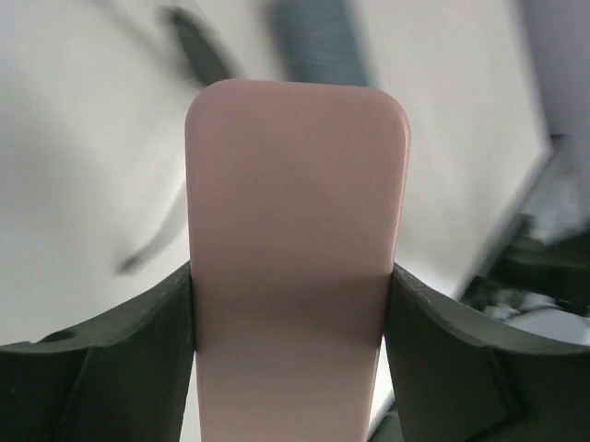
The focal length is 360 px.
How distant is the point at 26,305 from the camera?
0.689ft

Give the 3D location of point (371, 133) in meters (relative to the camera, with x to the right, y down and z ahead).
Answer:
(0.022, -0.028, 0.109)

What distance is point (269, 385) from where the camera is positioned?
13.4 cm

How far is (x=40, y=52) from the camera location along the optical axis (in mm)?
204

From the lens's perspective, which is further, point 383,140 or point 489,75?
point 489,75

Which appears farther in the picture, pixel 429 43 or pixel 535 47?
pixel 535 47

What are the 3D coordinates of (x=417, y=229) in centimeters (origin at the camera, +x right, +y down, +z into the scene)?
(14.1, 0.7, 42.6)

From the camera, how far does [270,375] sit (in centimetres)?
13.2

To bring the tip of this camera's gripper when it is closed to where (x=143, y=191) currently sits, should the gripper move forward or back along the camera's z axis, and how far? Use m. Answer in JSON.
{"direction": "forward", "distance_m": 0.093}

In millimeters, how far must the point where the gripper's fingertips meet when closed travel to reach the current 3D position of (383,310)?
42

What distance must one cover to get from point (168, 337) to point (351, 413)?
0.253 ft

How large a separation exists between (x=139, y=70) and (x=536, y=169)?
2.078 ft

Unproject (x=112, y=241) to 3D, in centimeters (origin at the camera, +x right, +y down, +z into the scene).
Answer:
(-12.2, 1.2, 23.4)

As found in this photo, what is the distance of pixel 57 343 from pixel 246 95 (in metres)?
0.078

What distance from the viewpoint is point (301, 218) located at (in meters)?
0.117

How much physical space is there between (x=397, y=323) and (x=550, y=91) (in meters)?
0.721

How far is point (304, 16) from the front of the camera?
27.7cm

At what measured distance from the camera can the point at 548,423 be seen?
0.179ft

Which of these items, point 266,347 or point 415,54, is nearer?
point 266,347

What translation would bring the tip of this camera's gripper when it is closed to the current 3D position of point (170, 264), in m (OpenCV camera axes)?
(-0.090, 0.012, 0.109)

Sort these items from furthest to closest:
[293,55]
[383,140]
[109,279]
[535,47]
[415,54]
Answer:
[535,47] > [415,54] > [293,55] > [109,279] > [383,140]

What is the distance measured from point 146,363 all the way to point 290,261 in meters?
0.053

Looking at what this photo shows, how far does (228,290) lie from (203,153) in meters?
0.046

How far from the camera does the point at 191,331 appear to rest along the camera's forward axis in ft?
0.401

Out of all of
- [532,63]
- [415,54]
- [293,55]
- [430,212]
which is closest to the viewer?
[293,55]

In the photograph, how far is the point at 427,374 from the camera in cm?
9.5

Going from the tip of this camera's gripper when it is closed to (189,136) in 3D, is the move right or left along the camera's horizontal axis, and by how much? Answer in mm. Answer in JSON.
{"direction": "left", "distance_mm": 32}
